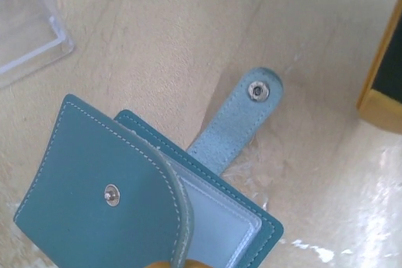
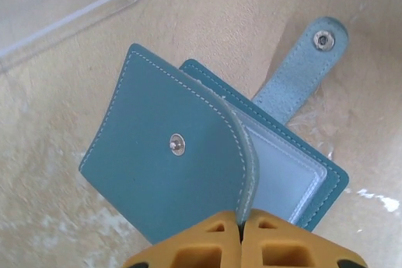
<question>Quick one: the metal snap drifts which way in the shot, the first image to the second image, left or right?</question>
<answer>right</answer>
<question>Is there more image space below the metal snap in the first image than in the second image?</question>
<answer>no</answer>
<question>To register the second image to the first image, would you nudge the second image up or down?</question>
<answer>down</answer>
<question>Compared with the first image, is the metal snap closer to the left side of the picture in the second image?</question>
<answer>no</answer>
